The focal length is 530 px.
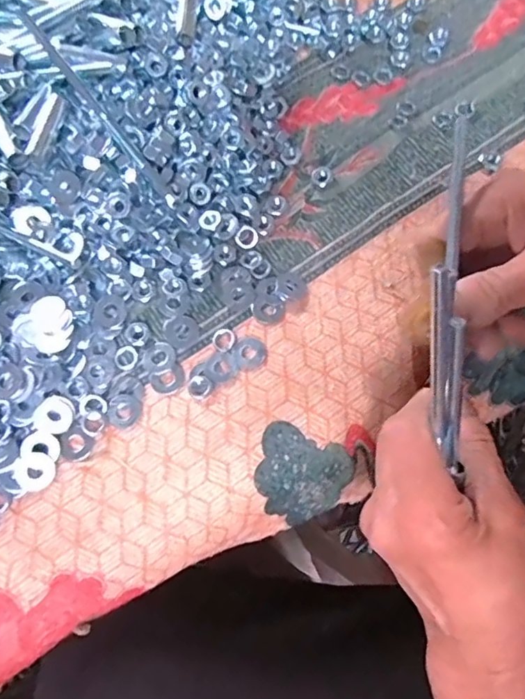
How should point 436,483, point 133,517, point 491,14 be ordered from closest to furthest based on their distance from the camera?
point 436,483
point 133,517
point 491,14

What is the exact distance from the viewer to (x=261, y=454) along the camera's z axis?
284 mm

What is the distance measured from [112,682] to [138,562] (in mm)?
69

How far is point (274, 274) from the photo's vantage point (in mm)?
319

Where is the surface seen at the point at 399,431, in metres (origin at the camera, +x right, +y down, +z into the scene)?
(0.061, 0.036, 0.232)

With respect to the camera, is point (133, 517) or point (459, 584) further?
point (133, 517)

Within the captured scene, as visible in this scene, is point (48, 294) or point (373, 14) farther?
point (373, 14)

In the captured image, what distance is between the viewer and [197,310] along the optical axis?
31.4 centimetres

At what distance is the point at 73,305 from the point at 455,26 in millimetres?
319

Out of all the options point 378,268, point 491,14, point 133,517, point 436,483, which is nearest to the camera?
point 436,483

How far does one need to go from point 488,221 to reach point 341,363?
0.344 feet

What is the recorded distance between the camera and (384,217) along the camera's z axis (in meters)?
0.321

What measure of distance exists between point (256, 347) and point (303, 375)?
31 mm

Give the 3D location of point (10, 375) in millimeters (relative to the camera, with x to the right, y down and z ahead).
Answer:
(-135, 14, 295)

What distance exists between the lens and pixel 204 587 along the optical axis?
0.314 m

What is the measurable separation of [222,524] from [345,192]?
0.211 meters

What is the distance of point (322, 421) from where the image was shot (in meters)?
0.288

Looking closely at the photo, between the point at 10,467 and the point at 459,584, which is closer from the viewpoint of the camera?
the point at 459,584

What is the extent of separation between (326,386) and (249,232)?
0.108 meters

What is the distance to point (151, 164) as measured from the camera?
1.044ft

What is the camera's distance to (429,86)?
1.153 feet

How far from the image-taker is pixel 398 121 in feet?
1.126

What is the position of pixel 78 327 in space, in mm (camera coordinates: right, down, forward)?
(-104, -13, 309)
